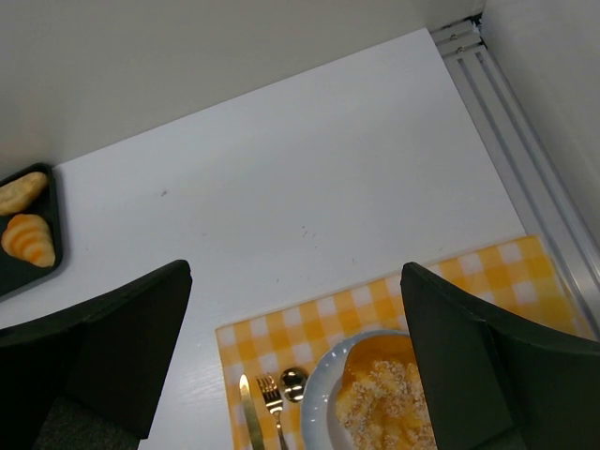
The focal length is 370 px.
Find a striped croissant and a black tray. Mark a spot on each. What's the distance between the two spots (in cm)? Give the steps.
Striped croissant: at (25, 238), depth ≈ 62.5 cm
Black tray: at (17, 272), depth ≈ 67.1 cm
Offset across the image ≈ 8.2 cm
Depth offset = 67.1 - 62.5 = 4.6 cm
Distance = √(offset across the image² + depth offset²) = √(8.2² + 4.6²) = 9.4 cm
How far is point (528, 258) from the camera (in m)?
0.453
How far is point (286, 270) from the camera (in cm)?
54.9
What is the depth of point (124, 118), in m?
0.653
